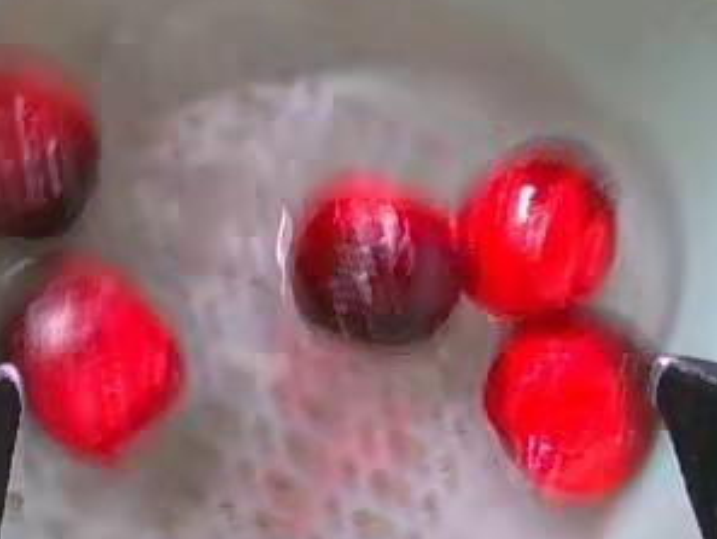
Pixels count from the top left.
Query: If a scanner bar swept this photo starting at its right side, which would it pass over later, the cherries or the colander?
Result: The cherries.
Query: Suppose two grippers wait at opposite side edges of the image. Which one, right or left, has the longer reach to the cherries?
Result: Right.
